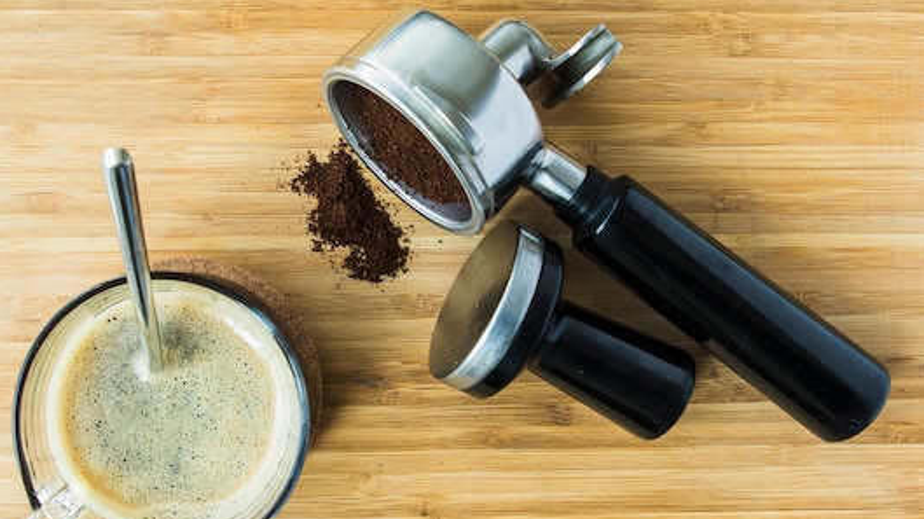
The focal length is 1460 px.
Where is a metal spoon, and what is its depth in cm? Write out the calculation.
Pixel: (133, 249)
Edges: (114, 147), (158, 371)
Span in pixels = sqrt((158 - 114)**2 + (371 - 147)**2) = 228 px
Actual span ~ 5.9 cm
Depth = focal length * actual span / span in pixels = 1460 * 5.9 / 228 = 37.8 cm
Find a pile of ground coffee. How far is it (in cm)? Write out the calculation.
Pixel: (351, 217)
Edges: (310, 154), (390, 276)
Span in pixels = sqrt((390 - 310)**2 + (276 - 154)**2) = 146 px
Actual span ~ 5.0 cm
Depth = focal length * actual span / span in pixels = 1460 * 5.0 / 146 = 50.0 cm
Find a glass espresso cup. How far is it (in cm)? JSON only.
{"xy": [154, 427], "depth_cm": 45.8}
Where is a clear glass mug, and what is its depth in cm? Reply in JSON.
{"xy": [89, 504], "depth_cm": 45.7}
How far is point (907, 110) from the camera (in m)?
0.505
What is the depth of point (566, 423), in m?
0.505
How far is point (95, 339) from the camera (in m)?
0.457
